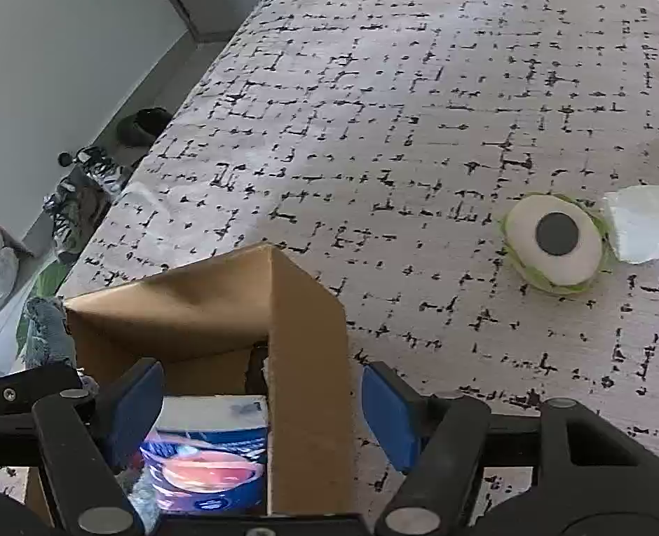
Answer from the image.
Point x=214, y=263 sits 10.1 inches from the camera.
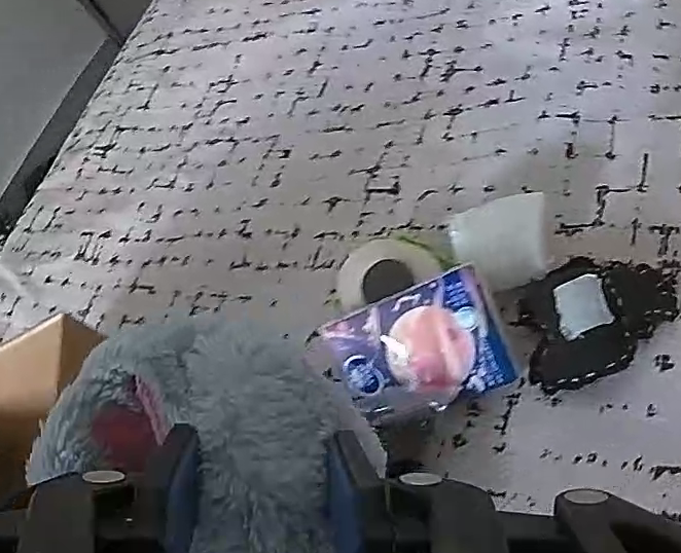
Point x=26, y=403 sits 15.3 inches from the camera.
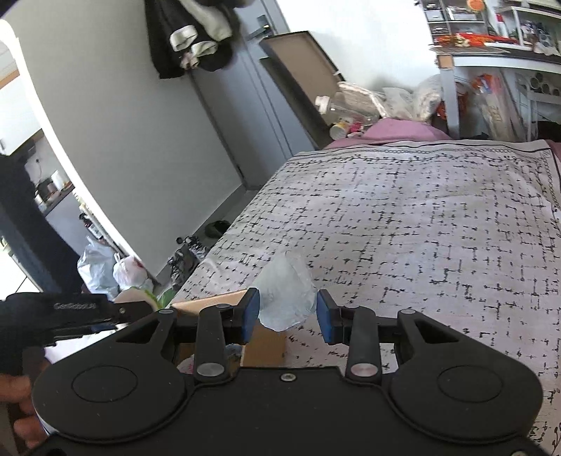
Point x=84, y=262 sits 45.7 inches from the camera.
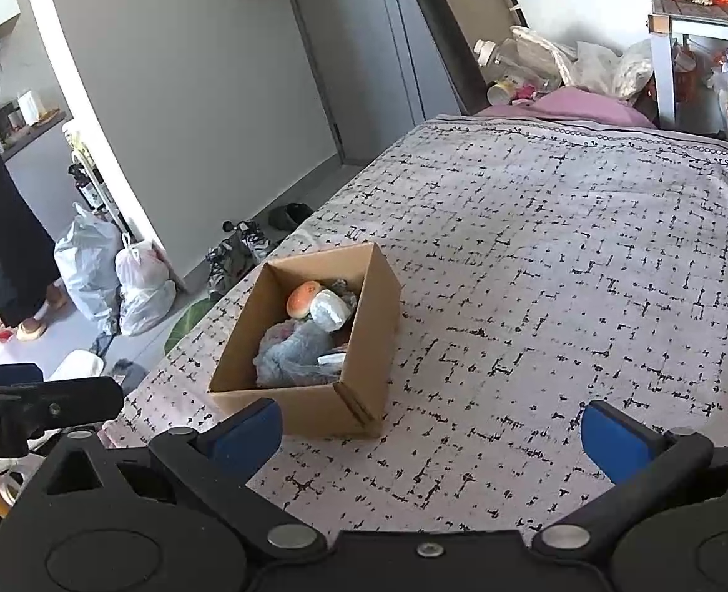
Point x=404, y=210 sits 28.8 inches from the camera.
